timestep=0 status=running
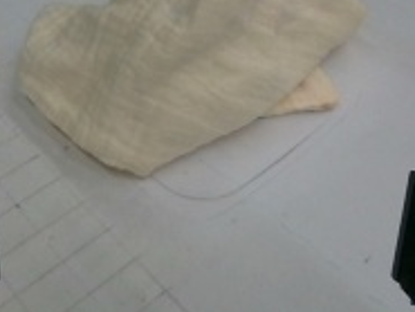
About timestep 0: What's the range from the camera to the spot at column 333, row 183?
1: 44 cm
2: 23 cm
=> 2: 23 cm
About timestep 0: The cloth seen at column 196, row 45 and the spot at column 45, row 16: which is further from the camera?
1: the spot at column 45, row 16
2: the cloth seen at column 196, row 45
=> 1: the spot at column 45, row 16
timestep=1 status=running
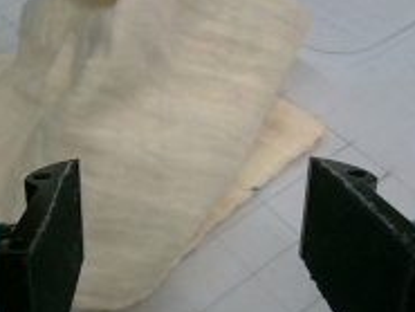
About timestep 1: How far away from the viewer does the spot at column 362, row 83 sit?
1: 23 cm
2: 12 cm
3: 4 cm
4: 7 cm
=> 1: 23 cm
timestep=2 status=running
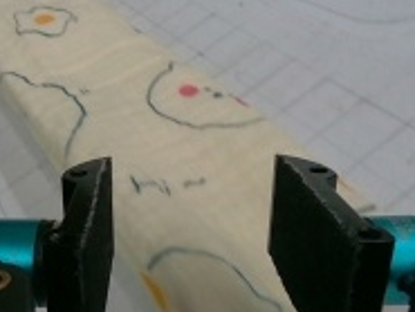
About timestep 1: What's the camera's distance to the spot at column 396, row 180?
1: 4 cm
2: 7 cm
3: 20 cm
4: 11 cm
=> 3: 20 cm
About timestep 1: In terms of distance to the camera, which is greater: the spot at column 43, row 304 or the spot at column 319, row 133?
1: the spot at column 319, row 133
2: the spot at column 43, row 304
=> 1: the spot at column 319, row 133
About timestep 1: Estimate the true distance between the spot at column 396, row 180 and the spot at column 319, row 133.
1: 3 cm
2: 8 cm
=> 1: 3 cm
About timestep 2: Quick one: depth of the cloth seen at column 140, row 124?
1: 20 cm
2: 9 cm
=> 1: 20 cm
